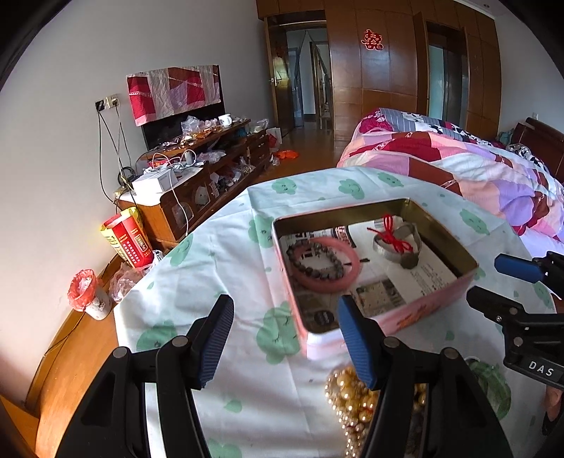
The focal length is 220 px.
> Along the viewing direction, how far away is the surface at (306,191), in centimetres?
36.4 cm
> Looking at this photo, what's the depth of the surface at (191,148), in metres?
1.072 m
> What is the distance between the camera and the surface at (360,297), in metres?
0.204 m
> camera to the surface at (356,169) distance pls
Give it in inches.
16.6 in
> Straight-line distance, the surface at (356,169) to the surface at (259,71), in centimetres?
274.4 cm
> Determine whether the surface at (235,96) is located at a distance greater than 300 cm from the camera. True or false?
False
